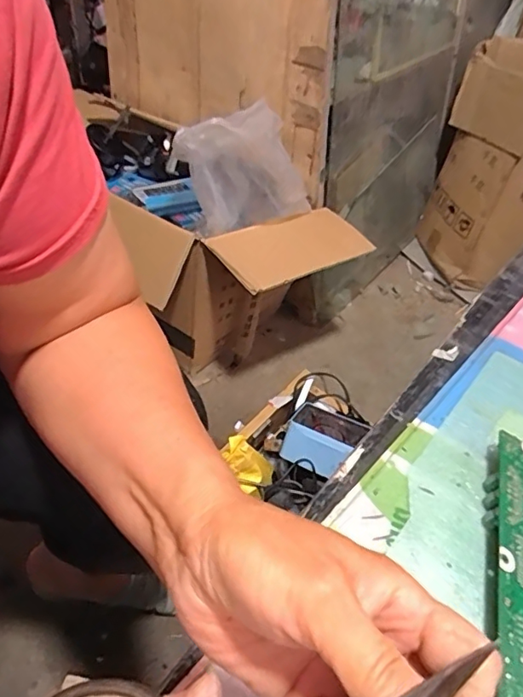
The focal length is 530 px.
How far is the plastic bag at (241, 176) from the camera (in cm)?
81.1
